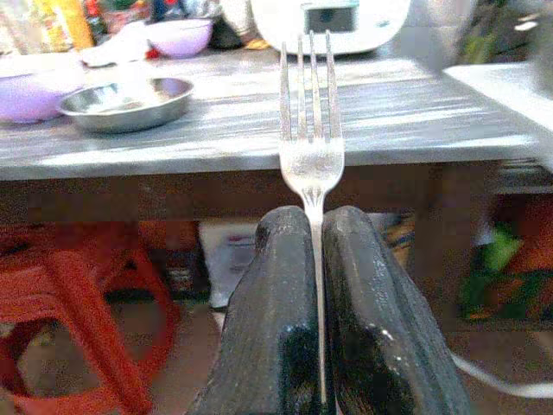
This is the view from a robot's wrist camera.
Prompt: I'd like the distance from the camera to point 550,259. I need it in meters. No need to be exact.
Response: Looks like 0.83 meters.

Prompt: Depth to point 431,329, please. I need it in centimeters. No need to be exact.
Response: I'd say 6 centimeters.

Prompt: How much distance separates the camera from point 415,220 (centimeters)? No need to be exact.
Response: Depth: 43 centimeters.

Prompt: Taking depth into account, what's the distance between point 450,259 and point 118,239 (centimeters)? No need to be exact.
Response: Straight line: 64 centimeters.

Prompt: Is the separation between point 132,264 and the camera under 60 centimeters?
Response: No

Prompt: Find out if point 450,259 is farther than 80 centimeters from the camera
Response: No

